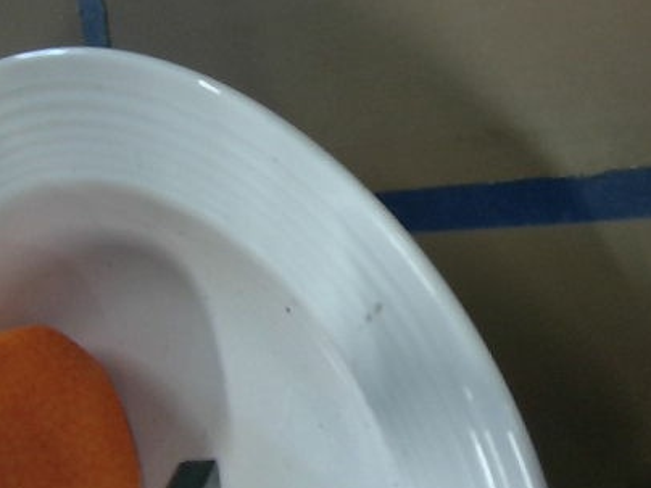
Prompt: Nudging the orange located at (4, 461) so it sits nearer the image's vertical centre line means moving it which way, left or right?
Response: right

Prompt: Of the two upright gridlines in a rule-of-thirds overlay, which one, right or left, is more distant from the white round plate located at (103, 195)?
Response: right

